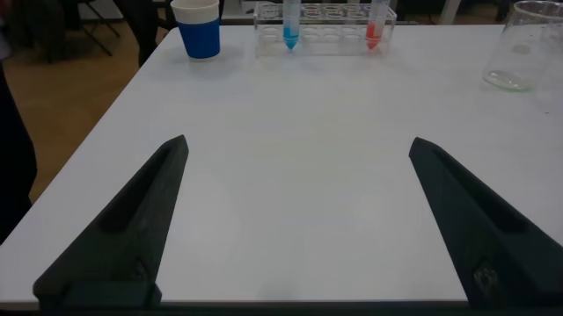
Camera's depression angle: 44°
